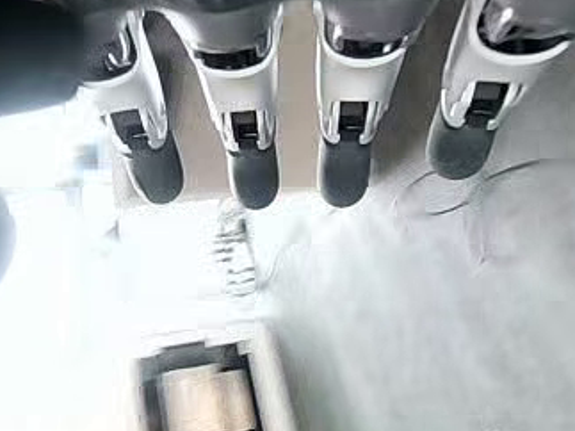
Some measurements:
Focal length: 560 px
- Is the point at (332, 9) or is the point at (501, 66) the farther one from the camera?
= point at (501, 66)
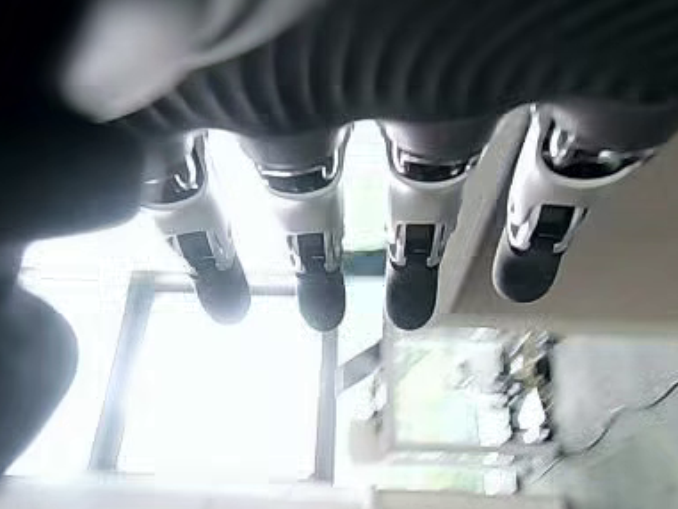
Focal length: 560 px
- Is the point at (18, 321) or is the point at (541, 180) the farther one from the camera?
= point at (541, 180)
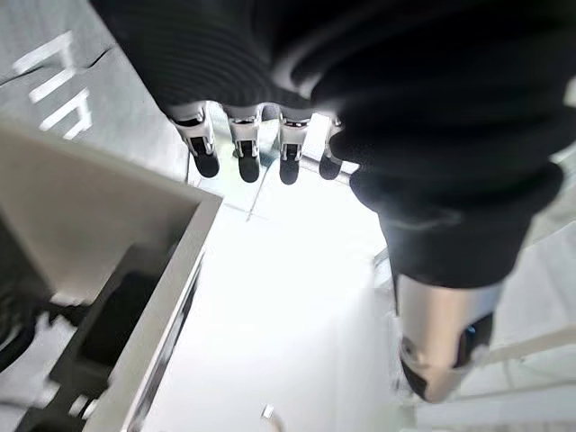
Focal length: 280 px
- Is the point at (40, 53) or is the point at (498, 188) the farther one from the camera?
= point at (40, 53)
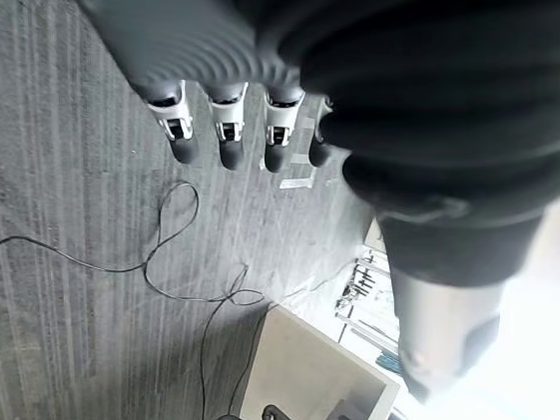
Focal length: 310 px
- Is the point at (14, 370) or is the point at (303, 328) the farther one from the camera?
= point at (303, 328)
